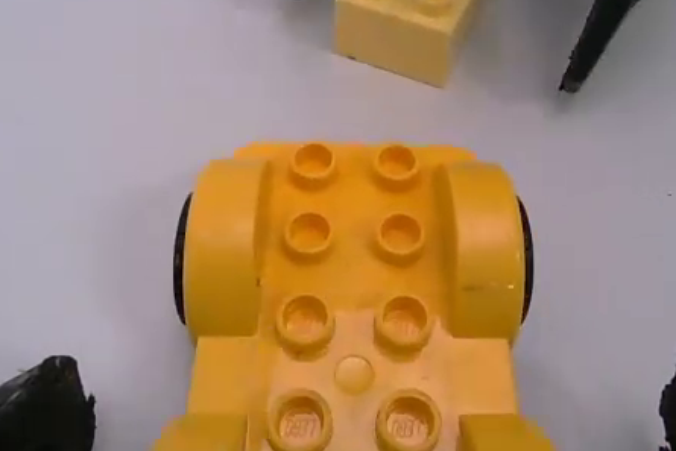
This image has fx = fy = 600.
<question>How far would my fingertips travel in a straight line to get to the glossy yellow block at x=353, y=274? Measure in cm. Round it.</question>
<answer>2 centimeters</answer>
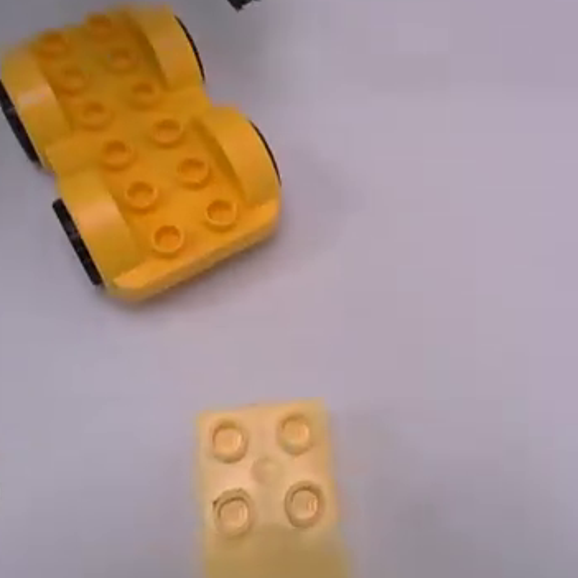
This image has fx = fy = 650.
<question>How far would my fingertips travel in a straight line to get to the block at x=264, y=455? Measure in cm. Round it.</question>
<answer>6 centimeters</answer>
